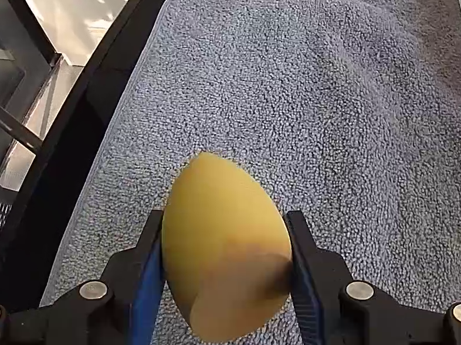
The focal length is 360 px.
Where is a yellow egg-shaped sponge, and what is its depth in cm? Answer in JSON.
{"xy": [224, 254], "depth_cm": 8.7}
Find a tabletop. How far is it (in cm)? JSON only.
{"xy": [286, 61], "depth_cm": 20.6}
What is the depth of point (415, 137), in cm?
17.1
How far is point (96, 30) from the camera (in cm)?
101.5
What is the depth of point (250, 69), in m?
0.204
